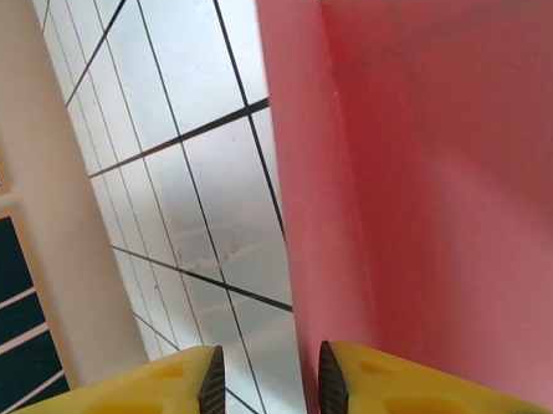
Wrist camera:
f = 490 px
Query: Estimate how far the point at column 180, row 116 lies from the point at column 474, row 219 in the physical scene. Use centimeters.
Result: 20.5 centimeters
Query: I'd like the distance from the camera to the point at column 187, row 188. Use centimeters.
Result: 32.8 centimeters
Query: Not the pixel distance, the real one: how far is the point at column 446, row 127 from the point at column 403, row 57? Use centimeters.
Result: 2.3 centimeters
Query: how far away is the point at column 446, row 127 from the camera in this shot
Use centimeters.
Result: 13.1 centimeters
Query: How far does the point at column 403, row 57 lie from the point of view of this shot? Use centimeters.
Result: 13.6 centimeters
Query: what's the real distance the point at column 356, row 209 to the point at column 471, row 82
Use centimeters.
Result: 6.4 centimeters
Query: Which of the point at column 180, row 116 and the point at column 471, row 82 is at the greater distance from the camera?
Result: the point at column 180, row 116
